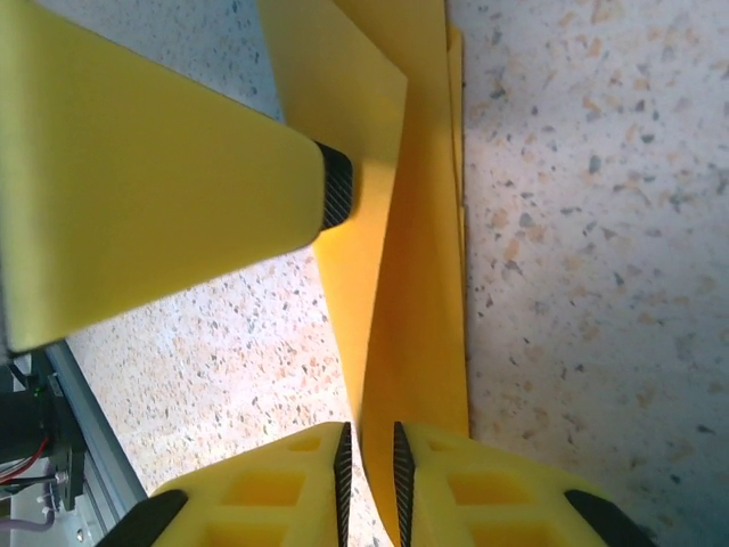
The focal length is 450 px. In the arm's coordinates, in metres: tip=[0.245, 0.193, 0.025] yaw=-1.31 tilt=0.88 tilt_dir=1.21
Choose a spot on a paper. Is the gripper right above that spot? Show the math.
Paper: pixel (422, 319)
Going straight down, the gripper lands at: (424, 424)
Offset right in the picture: about 0.000 m
Offset up in the picture: about 0.025 m
Picture right, in the arm's axes = (cos(yaw), sin(yaw)) = (cos(-1.31), sin(-1.31)) = (0.258, -0.966)
Picture up, in the arm's axes = (-sin(yaw), cos(yaw)) = (0.966, 0.258)
Move = offset right * picture right + offset up * picture up = 0.000 * (0.258, -0.966) + 0.025 * (0.966, 0.258) = (0.024, 0.006) m
Target = tip + move = (0.245, 0.193) + (0.024, 0.006) = (0.269, 0.199) m
Length of the move = sqrt(0.024^2 + 0.006^2) = 0.025 m
Lined up (within 0.02 m)? 0.025 >= 0.02, so no
